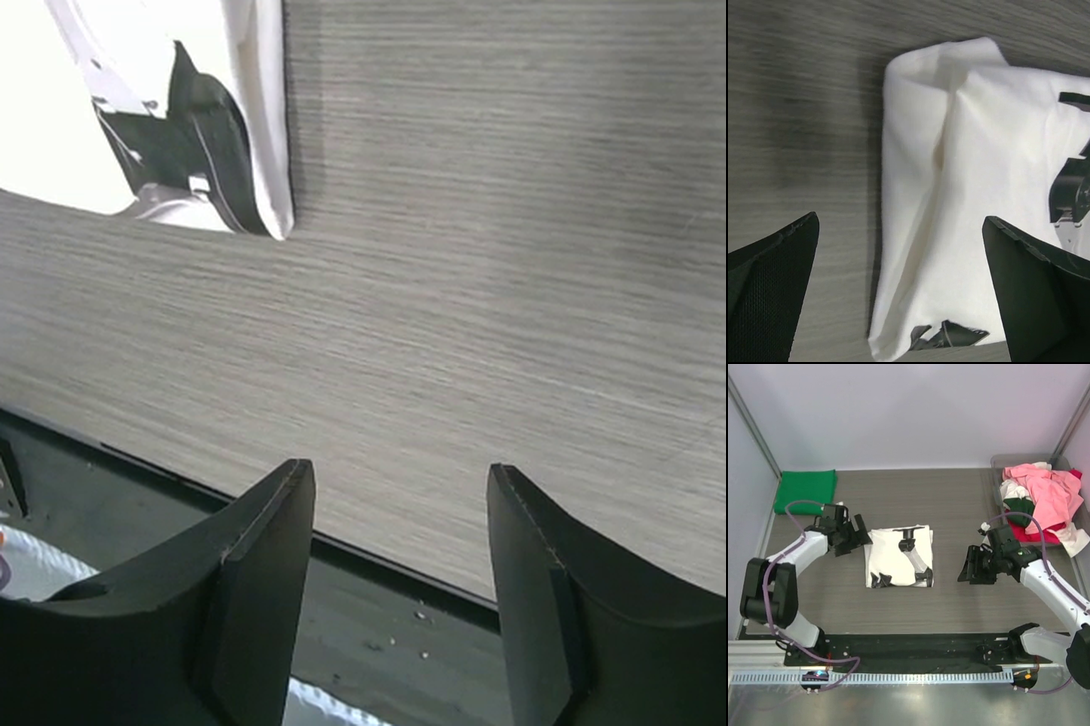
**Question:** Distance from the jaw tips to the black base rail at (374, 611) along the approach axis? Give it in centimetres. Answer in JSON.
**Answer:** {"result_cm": 4.6}

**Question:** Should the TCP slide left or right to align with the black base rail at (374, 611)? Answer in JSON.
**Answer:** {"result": "left"}

